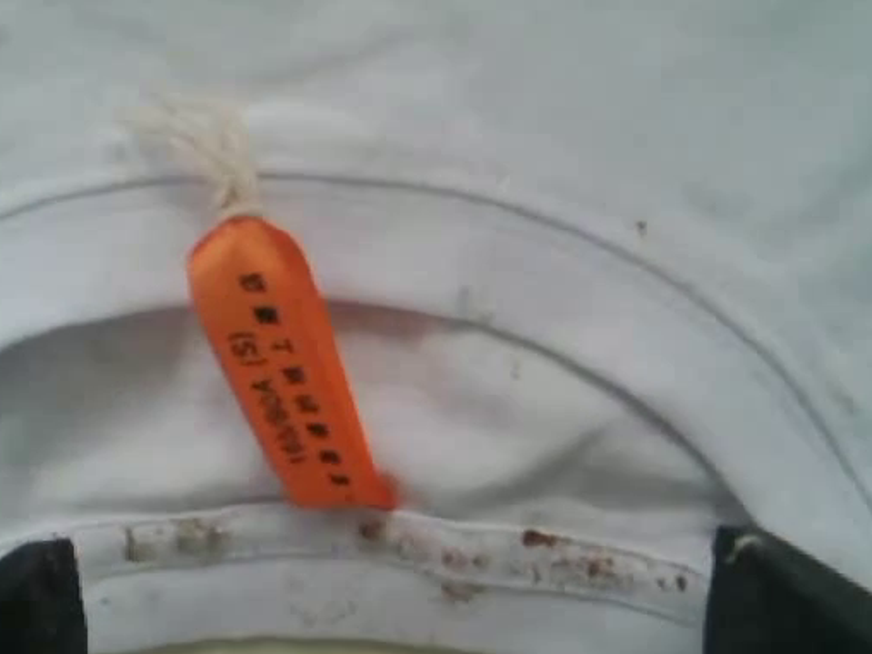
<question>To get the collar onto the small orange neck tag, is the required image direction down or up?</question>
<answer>up</answer>
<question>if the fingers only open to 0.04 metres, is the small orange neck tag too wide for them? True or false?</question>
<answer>false</answer>
